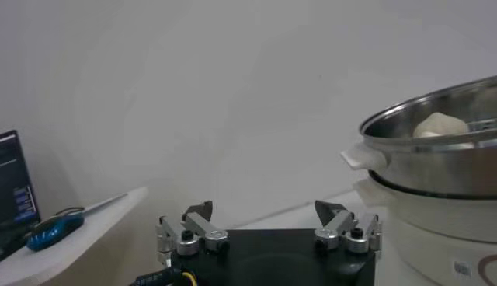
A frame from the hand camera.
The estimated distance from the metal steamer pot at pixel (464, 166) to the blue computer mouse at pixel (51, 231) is 59.0 centimetres.
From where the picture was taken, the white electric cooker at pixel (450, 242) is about 30.3 centimetres away.
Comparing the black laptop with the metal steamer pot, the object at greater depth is the black laptop.
